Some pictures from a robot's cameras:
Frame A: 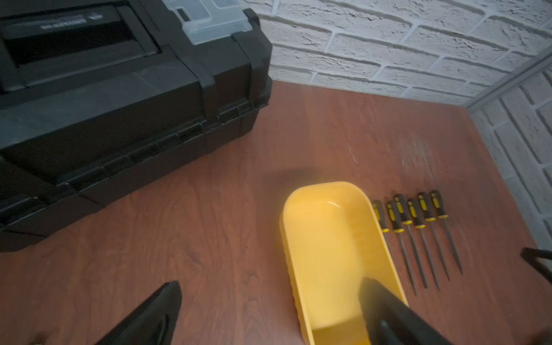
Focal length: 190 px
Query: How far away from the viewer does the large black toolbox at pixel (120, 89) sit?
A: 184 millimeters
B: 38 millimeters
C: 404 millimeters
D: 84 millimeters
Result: A
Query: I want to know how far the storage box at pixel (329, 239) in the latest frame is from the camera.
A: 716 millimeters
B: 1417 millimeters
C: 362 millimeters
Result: C
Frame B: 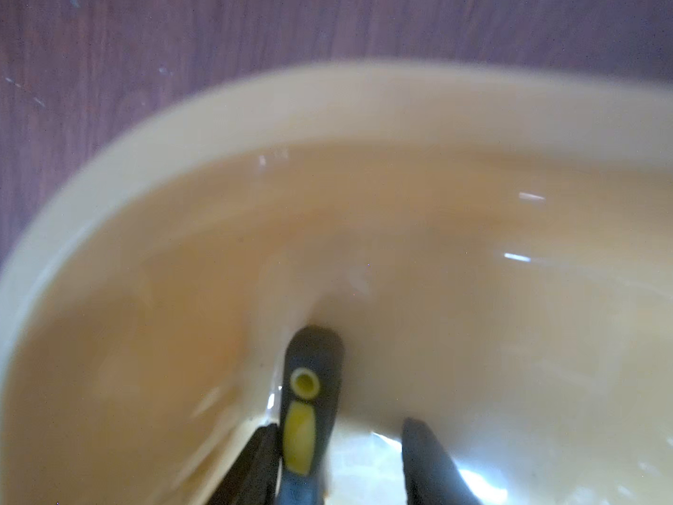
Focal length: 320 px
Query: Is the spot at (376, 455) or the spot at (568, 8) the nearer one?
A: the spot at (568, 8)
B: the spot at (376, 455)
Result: A
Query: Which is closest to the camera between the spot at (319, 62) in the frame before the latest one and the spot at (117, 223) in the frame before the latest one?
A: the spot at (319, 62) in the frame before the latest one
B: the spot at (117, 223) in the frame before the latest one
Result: B
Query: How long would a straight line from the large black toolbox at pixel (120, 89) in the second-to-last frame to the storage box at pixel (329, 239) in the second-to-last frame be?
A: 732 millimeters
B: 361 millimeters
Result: B
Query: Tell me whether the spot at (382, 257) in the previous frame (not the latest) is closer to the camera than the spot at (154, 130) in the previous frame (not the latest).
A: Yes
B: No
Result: B
